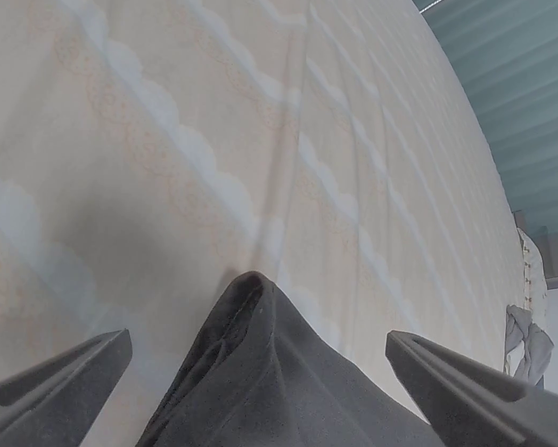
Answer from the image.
Tell me which of the surface at [287, 71] and the surface at [167, 336] is more distant from the lens.
surface at [287, 71]
Tell me the distance from the viewpoint to the surface at [1, 165]. Use cm. Digits only.
6.8
If you stretched a string from the surface at [1, 165] straight to the surface at [167, 336], how long would it be? Use cm. Digits only.
9.0
Work out how far the surface at [479, 72] is from the surface at [424, 113]. Use cm. Digits only.
117.9
Of the surface at [424, 113] and the surface at [261, 1], which one is farther from the camera?
surface at [424, 113]
How far apart are the surface at [147, 198] and the surface at [287, 71] in real space, point to point? Use cm. Digits only.
14.0
How far from the camera would you say the surface at [147, 198] is? Use cm. Digits only.
10.5
What's the range from the camera to the surface at [479, 72]? Use cm. Digits only.
108.0
